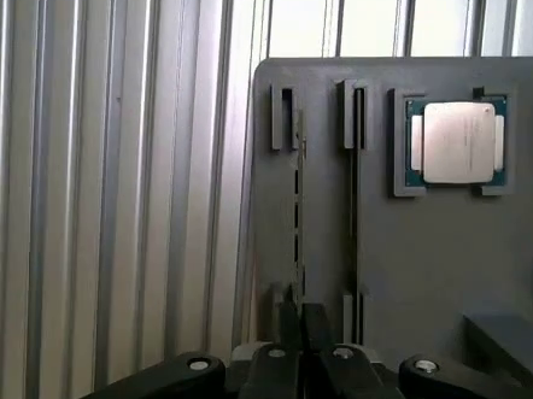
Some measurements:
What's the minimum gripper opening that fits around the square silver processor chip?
Approx. 38 millimetres

